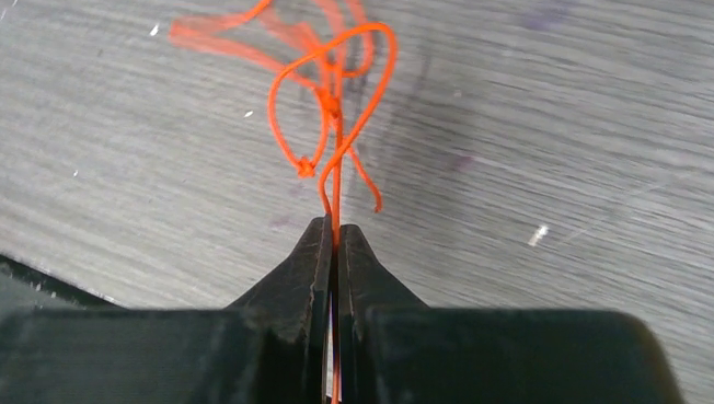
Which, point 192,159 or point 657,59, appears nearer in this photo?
point 657,59

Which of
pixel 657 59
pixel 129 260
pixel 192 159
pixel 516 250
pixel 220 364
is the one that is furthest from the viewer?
pixel 129 260

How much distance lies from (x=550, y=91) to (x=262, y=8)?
10.0cm

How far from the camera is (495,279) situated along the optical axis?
16.7 cm

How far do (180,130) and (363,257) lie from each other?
11.2 cm

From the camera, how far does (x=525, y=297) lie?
166mm

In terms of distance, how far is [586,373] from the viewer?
0.108 ft

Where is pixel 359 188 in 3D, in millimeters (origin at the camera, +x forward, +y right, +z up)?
(171, 1, 5)

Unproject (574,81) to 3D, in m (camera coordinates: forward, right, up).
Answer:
(0.142, 0.065, 0.036)

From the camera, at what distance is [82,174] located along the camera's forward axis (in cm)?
20.6

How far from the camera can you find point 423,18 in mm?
149

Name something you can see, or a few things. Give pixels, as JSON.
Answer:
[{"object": "orange cable", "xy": [333, 184]}]

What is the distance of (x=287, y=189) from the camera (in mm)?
179

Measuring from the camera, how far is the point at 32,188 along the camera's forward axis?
0.711 ft

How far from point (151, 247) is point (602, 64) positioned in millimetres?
186

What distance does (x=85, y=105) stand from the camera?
19.5 cm

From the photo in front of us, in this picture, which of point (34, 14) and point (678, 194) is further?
point (34, 14)

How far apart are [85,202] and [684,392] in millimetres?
243
